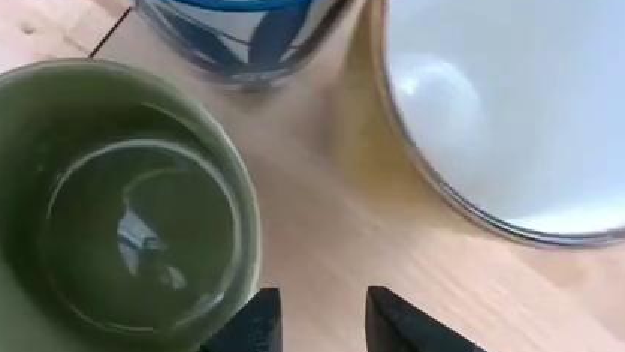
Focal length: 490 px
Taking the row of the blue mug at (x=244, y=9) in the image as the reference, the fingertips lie below it.
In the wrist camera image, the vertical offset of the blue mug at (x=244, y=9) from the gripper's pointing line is 6.3 cm up.
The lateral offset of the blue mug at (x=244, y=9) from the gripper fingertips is 1.9 cm to the left.
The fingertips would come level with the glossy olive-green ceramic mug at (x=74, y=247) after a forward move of 9.8 cm.
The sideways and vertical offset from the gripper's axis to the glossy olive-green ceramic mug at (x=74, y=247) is 10.1 cm to the left and 2.7 cm down.
